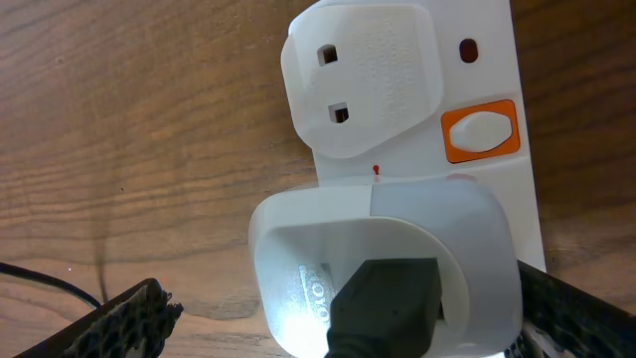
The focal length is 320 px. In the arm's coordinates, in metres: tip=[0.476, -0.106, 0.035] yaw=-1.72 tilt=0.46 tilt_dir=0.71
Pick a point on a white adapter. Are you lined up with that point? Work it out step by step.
White adapter: at (400, 71)
Where the gripper would land: (314, 295)
Gap right in the picture ≈ 0.020 m
Gap up in the picture ≈ 0.066 m
Picture right, in the arm's axes = (cos(yaw), sin(yaw)) = (cos(-1.72), sin(-1.72)) = (-0.149, -0.989)
Picture up, in the arm's axes = (-sin(yaw), cos(yaw)) = (0.989, -0.149)
Move = gap right × picture right + gap up × picture up = 0.020 × (-0.149, -0.989) + 0.066 × (0.989, -0.149) = (0.062, -0.030) m
Goal = tip + move = (0.476, -0.106) + (0.062, -0.030) = (0.538, -0.136) m
Length of the move = √(0.062² + (-0.030)²) = 0.069 m
Lined up (within 0.02 m)? 0.069 ≥ 0.02, so no
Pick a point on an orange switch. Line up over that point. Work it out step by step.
Orange switch: at (500, 108)
Where the gripper would land: (314, 295)
Gap right in the picture ≈ 0.047 m
Gap up in the picture ≈ 0.055 m
Picture right, in the arm's axes = (cos(yaw), sin(yaw)) = (cos(-1.72), sin(-1.72)) = (-0.149, -0.989)
Picture up, in the arm's axes = (-sin(yaw), cos(yaw)) = (0.989, -0.149)
Move = gap right × picture right + gap up × picture up = 0.047 × (-0.149, -0.989) + 0.055 × (0.989, -0.149) = (0.047, -0.055) m
Goal = tip + move = (0.476, -0.106) + (0.047, -0.055) = (0.523, -0.161) m
Length of the move = √(0.047² + (-0.055)²) = 0.072 m
Lined up before the move (within 0.02 m)? 0.072 ≥ 0.02, so no
